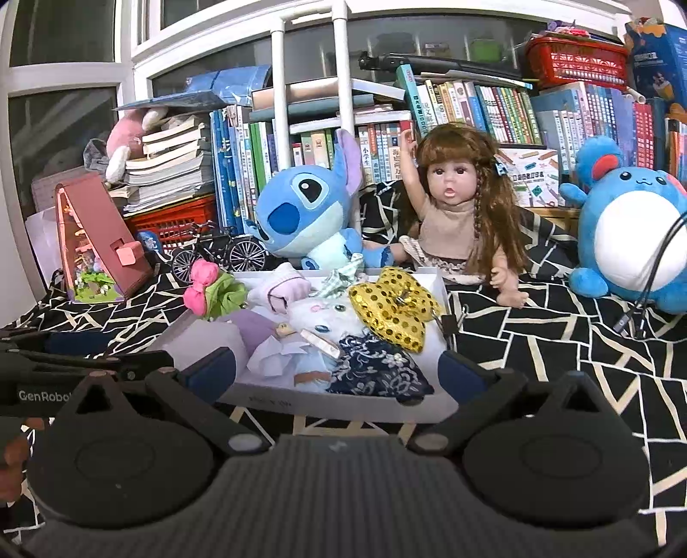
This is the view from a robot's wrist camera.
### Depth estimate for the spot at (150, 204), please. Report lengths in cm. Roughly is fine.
From the viewpoint of this photo, the spot at (150, 204) is 53 centimeters away.

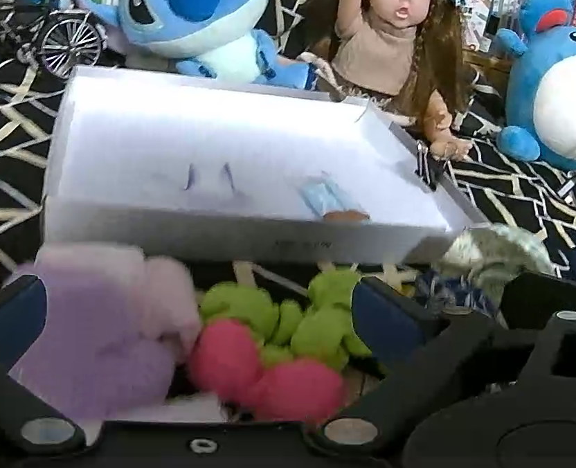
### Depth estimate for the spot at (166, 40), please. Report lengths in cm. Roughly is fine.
From the viewpoint of this photo, the spot at (166, 40) is 44 centimeters away.

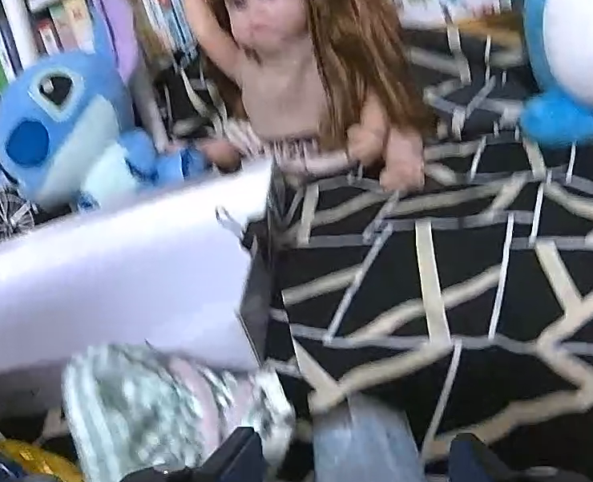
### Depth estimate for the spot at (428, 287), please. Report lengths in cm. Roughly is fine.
From the viewpoint of this photo, the spot at (428, 287) is 31 centimeters away.

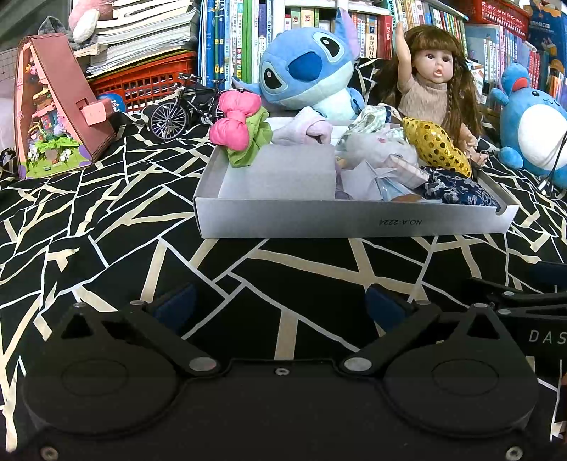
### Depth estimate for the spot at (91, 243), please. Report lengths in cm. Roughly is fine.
From the viewpoint of this photo, the spot at (91, 243) is 19 centimeters away.

